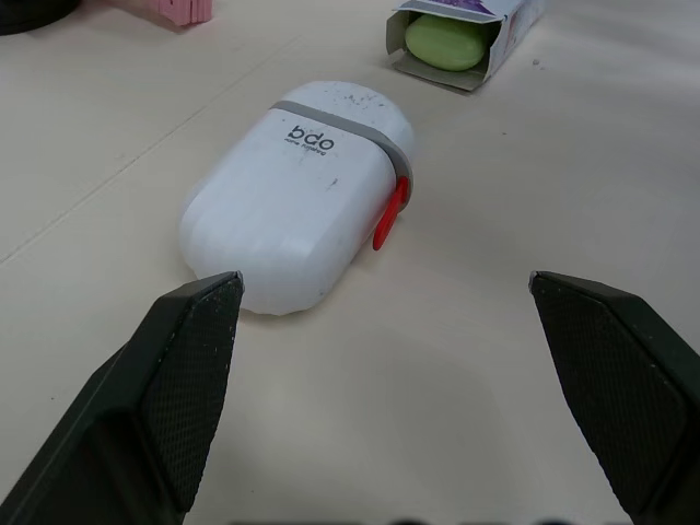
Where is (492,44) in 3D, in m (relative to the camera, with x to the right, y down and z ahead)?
(0.081, -0.125, 0.245)

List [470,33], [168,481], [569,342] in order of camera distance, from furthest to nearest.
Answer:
[470,33]
[569,342]
[168,481]

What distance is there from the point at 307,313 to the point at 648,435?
0.118 m

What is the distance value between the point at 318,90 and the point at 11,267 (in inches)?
5.80

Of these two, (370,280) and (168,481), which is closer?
(168,481)

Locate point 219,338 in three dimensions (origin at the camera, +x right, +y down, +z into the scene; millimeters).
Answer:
(-26, 15, 86)

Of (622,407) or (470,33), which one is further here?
(470,33)

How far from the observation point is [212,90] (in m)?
0.251

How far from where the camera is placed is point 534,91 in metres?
0.255

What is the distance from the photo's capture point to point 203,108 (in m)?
0.240

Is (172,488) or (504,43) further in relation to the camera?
(504,43)

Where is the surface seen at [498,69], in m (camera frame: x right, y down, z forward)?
(0.092, -0.122, 0.269)

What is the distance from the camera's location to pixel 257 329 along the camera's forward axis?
0.160 m

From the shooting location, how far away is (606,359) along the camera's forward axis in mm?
73

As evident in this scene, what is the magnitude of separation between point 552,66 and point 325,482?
0.907 ft

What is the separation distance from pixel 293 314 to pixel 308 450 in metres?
0.053

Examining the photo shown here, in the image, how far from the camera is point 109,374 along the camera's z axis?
0.061m

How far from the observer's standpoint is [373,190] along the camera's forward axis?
162 millimetres

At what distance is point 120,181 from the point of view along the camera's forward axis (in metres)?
0.204

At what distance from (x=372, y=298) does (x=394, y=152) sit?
0.189 ft

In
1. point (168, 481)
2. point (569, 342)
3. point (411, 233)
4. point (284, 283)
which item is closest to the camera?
point (168, 481)

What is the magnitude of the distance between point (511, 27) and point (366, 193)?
0.171m

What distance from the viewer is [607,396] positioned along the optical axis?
0.074m
